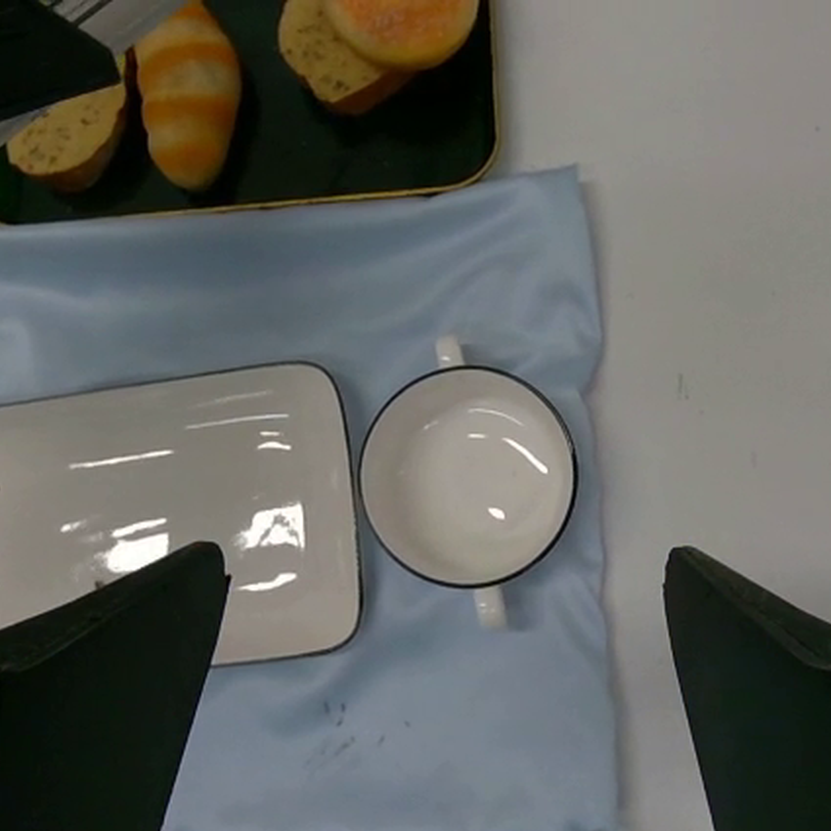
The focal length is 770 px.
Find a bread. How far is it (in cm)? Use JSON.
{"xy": [399, 34], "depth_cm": 39.6}
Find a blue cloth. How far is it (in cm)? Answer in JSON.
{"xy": [438, 732], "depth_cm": 39.8}
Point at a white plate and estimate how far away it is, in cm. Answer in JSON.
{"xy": [38, 499], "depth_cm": 42.6}
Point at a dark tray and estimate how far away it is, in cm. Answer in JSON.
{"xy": [429, 141], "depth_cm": 44.5}
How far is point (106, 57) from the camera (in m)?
0.28
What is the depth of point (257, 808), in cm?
40.0
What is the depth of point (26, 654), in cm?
9.1
